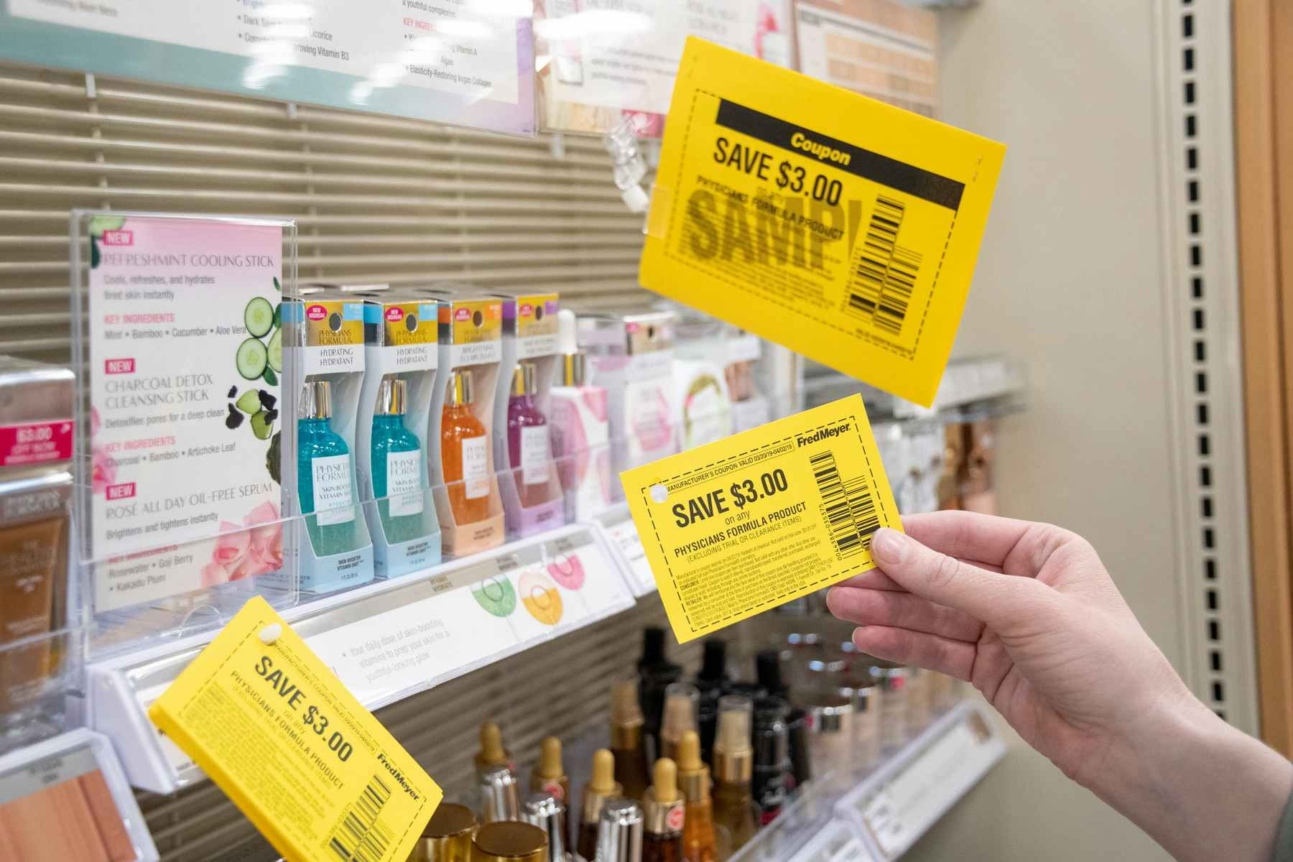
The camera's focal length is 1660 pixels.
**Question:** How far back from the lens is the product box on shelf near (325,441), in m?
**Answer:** Roughly 0.806 meters from the viewpoint.

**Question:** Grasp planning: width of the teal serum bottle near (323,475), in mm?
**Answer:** Around 27 millimeters across.

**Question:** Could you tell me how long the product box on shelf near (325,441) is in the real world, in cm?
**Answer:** Maybe 14.4 centimeters.

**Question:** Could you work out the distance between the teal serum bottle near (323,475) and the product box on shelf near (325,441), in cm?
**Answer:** approx 1.7 centimeters

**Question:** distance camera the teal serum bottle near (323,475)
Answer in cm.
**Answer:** Its depth is about 80.1 centimeters.

